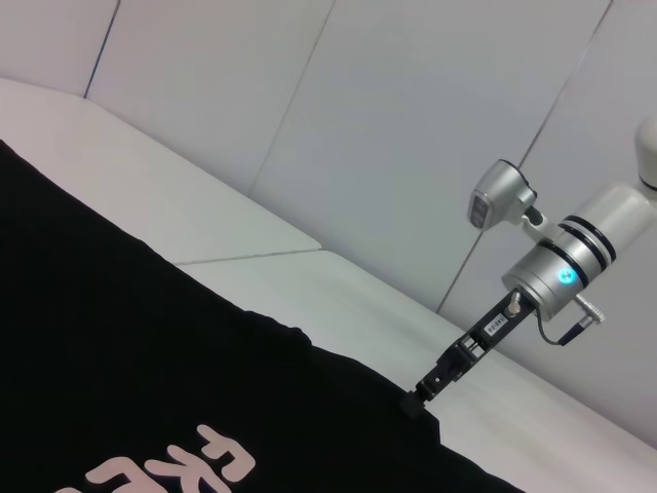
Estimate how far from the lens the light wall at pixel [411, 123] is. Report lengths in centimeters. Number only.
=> 89.9
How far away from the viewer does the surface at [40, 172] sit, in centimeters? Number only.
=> 70.1
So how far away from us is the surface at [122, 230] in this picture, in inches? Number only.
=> 25.5
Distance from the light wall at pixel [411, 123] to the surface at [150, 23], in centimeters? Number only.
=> 49.0
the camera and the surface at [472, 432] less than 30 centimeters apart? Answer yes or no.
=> No.
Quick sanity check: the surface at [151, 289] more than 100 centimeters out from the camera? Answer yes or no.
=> No.
